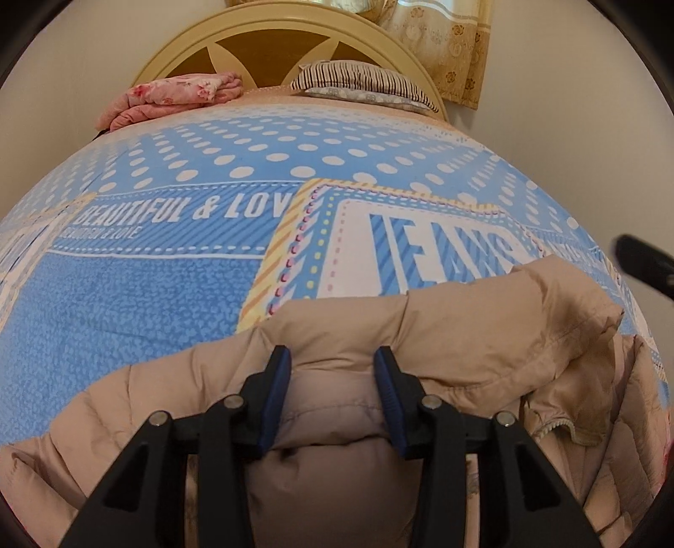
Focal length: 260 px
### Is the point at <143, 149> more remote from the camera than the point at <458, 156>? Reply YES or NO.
NO

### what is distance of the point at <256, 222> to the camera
20.6 cm or so.

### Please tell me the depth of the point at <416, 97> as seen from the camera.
It's 80.7 cm away.

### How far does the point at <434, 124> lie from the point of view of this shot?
70.2 cm or so.

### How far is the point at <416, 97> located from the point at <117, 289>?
Just about 115.4 cm.

